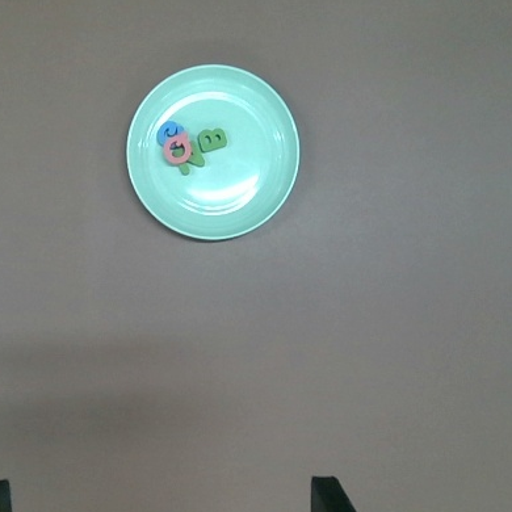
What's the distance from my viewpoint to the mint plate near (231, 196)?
0.601m
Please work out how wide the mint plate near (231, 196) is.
0.198m
